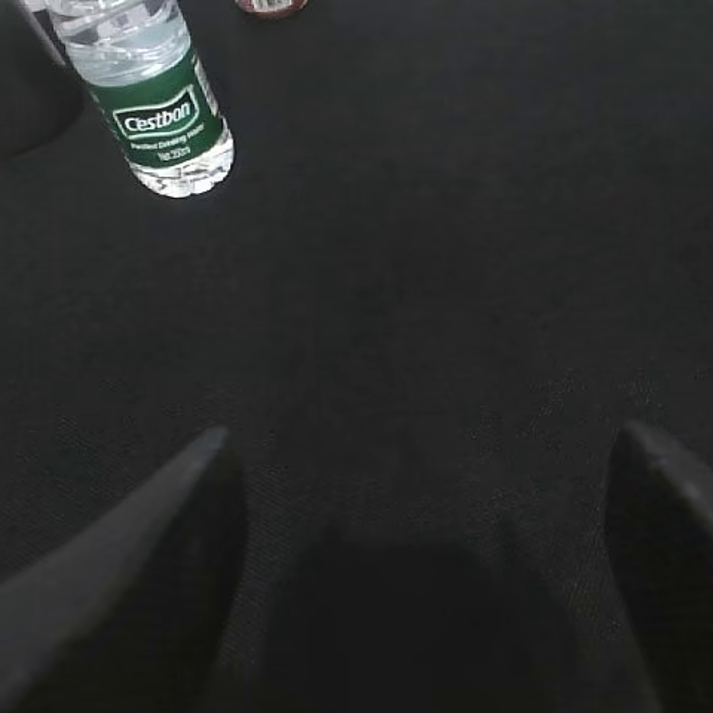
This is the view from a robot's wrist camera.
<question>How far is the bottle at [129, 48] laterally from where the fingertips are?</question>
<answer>13.2 centimetres left</answer>
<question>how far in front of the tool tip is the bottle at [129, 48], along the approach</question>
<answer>26.6 centimetres</answer>
